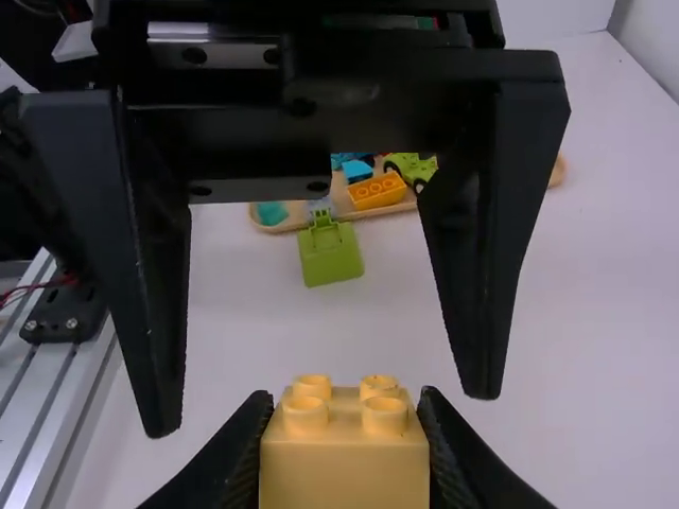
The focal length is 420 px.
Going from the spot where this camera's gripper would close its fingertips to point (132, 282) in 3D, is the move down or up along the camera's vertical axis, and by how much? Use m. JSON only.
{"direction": "up", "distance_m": 0.030}

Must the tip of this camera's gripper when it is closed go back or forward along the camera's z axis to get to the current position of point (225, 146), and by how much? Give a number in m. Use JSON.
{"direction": "forward", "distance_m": 0.029}

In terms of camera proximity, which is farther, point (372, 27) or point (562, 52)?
point (562, 52)

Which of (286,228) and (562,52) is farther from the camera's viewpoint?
(562,52)

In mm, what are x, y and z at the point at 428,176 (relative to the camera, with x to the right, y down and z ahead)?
(99, -94, 472)

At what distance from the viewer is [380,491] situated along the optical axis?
0.242 feet

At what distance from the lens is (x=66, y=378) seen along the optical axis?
358 mm

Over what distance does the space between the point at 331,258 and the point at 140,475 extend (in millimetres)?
244

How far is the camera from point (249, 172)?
0.132 metres

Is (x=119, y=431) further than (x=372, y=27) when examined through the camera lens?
Yes

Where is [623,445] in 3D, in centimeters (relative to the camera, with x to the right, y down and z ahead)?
(20.7, 13.7, 30.2)

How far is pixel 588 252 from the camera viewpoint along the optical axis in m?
0.416

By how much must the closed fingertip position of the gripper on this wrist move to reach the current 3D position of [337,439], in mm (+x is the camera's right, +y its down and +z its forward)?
(-1, -3, -21)

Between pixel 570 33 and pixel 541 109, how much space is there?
0.796m

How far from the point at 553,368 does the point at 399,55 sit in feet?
1.082

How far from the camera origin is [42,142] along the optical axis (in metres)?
0.082

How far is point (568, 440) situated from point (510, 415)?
0.042m

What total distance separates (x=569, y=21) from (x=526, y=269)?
0.544 metres

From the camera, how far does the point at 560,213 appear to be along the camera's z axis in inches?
17.86

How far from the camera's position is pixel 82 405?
1.167 ft

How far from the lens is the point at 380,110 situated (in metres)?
0.106

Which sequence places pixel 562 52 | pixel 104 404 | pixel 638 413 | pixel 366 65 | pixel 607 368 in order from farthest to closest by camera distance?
pixel 562 52, pixel 104 404, pixel 607 368, pixel 638 413, pixel 366 65

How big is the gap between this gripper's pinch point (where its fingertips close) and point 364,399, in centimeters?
0.8

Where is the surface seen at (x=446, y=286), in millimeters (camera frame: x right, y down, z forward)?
(32, 8, 128)

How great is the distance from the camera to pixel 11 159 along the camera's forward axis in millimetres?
296

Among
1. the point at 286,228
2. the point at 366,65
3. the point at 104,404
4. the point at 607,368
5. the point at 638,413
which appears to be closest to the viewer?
the point at 366,65

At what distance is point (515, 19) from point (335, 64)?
0.761 metres
